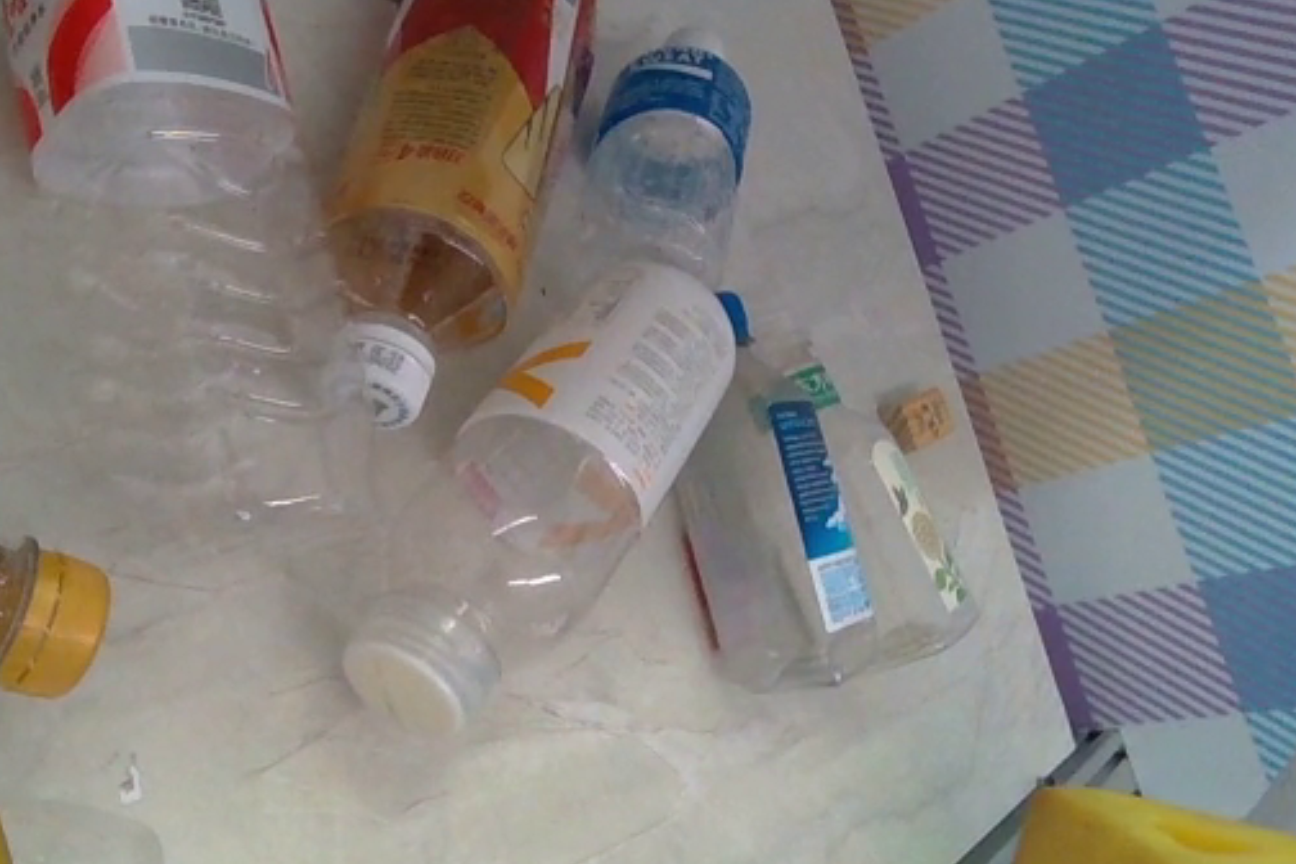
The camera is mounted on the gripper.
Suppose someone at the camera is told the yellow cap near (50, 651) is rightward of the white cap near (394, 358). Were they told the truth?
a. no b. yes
a.
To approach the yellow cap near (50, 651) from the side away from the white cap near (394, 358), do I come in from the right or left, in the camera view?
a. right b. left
b.
